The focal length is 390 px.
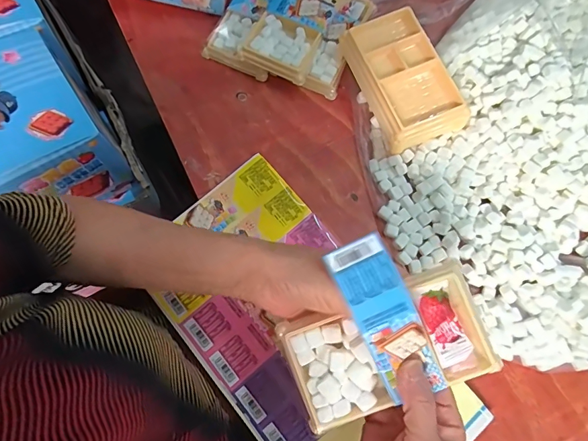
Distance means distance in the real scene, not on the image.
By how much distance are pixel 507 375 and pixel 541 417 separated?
46 millimetres

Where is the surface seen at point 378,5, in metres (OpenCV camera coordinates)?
(0.104, -0.263, 0.478)

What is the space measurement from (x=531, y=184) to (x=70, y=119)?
1.525 feet

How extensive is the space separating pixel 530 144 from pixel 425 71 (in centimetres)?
12.8

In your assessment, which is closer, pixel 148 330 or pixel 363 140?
pixel 148 330

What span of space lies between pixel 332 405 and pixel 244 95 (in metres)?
0.325

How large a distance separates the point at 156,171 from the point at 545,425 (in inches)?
36.96

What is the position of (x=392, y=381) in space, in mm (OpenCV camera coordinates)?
(66, 108, 263)

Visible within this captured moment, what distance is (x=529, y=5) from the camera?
1.361 feet

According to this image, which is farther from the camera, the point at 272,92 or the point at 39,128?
the point at 272,92

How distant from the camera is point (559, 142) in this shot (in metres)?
0.394

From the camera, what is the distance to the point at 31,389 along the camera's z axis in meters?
0.201

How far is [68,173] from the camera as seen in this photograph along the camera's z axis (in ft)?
1.316

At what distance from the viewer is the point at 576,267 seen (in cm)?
38.4

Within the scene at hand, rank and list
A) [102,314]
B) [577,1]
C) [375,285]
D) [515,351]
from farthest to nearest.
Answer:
[577,1] > [515,351] > [102,314] > [375,285]

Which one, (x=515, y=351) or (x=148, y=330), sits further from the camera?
(x=515, y=351)

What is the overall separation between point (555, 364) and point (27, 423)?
1.362ft

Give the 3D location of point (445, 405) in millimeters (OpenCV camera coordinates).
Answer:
(102, 125, 263)

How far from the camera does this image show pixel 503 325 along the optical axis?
0.374m

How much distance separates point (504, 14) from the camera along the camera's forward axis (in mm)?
419

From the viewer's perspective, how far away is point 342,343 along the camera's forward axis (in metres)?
0.275

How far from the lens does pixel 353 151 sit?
421 mm

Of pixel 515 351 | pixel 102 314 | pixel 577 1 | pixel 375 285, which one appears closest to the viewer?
pixel 375 285
